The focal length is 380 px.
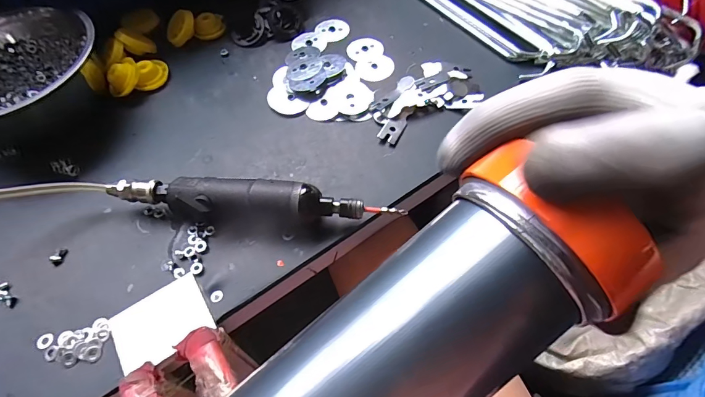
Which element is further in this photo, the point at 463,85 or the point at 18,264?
the point at 463,85

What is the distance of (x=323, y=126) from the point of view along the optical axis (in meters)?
0.438

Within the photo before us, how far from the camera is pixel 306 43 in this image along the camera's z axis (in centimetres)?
50.7

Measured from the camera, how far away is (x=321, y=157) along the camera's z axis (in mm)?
412

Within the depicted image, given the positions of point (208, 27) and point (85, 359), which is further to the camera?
point (208, 27)

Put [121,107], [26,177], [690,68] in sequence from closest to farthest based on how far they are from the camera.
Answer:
[690,68], [26,177], [121,107]

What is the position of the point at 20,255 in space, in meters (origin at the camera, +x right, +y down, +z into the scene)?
(-0.313, 0.054, 0.363)

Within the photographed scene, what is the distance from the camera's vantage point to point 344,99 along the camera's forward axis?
1.454ft

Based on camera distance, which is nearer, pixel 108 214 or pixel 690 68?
pixel 690 68

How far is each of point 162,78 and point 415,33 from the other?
331mm

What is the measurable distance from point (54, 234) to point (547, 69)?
21.93 inches

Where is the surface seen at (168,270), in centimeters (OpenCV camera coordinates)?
(-16.7, 6.5, 34.9)

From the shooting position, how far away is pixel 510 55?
47.3cm

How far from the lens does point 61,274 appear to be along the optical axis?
1.170 ft

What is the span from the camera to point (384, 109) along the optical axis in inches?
17.15

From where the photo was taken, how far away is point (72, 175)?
405 mm

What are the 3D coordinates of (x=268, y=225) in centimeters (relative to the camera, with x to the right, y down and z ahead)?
(-7.9, 2.5, 36.0)

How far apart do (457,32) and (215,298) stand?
432mm

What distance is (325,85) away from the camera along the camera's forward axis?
457 mm

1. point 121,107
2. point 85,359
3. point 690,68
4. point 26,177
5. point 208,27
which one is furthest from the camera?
point 208,27

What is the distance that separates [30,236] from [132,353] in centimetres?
17.8

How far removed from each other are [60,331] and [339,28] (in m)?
0.454

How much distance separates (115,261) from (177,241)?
6.0cm
